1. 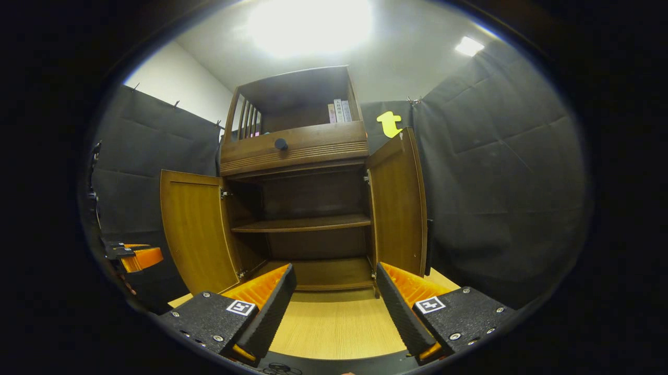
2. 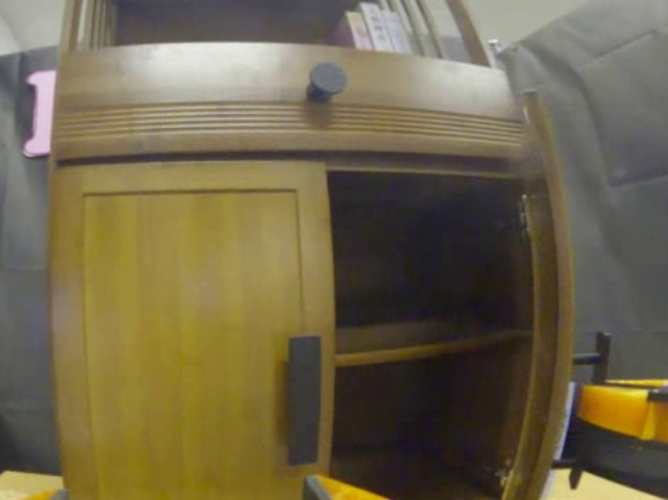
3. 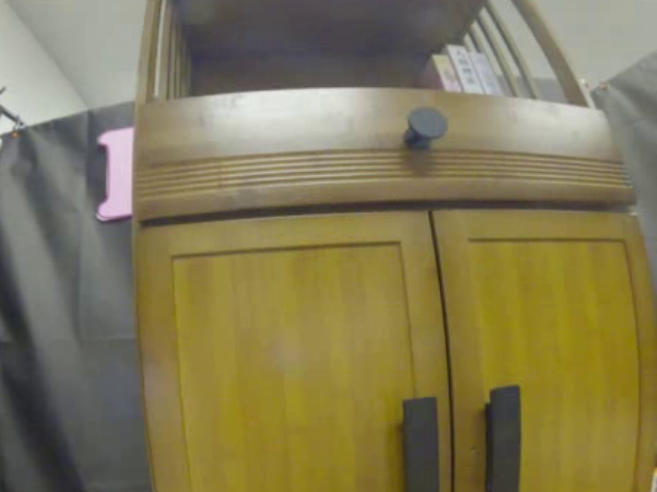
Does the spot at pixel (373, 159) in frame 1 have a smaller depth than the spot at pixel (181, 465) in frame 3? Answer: No.
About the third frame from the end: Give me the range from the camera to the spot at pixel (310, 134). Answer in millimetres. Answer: 493 mm.
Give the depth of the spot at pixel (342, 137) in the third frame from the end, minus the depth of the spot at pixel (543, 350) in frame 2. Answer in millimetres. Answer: 93 mm.
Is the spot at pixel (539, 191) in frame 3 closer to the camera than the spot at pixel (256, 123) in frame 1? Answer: Yes.
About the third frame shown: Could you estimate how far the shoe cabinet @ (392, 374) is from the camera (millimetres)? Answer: 335 mm.
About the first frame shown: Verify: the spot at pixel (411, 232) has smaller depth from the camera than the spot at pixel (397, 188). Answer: Yes.
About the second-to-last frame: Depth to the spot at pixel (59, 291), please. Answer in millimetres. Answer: 276 mm.
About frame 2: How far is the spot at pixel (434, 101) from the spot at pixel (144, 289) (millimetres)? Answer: 325 mm.
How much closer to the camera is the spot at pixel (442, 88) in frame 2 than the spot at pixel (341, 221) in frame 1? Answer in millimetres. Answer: 146 mm.
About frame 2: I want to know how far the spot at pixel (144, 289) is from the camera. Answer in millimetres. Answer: 298 mm.
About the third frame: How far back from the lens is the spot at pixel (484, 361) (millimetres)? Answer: 348 mm.
